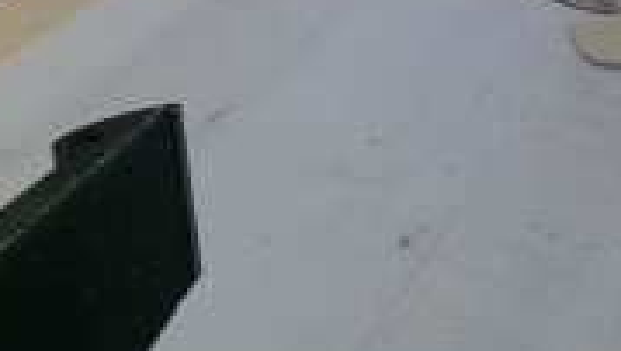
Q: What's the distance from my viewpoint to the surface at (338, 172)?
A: 33.5 centimeters.
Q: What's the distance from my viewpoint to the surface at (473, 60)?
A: 37.0 centimeters.
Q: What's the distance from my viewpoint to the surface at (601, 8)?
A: 38.0 centimeters.
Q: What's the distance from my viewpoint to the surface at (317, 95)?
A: 37.0 centimeters.
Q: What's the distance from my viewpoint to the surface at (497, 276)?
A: 28.6 centimeters.
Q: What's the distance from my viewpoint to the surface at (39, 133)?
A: 38.3 centimeters.
